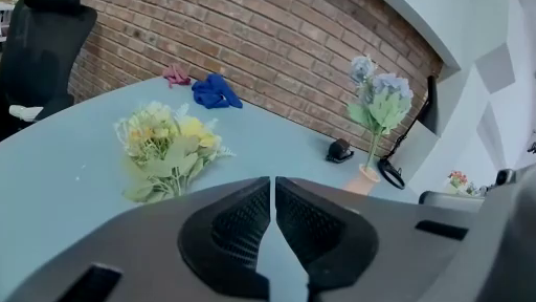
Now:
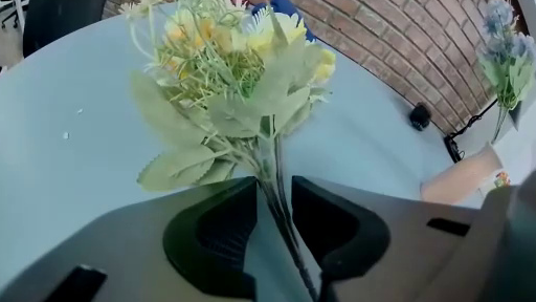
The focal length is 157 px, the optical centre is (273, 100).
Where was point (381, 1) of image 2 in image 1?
[293, 67]
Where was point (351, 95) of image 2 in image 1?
[262, 148]
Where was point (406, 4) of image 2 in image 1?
[314, 66]
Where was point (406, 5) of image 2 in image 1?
[314, 66]
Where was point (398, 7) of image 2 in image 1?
[307, 69]
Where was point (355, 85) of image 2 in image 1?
[271, 138]
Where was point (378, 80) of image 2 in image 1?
[303, 127]
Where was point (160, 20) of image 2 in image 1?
[122, 104]
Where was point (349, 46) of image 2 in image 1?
[273, 105]
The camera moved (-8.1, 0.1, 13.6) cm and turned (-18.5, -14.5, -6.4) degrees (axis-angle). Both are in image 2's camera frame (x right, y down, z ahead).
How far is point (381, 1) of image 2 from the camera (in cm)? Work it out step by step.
Match in image 1: (293, 67)
Lens distortion: too large to triangulate
Depth by eye ≈ 39.1 cm
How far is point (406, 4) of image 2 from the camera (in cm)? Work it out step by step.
Match in image 1: (314, 66)
Lens distortion: too large to triangulate
Depth by eye ≈ 36.8 cm
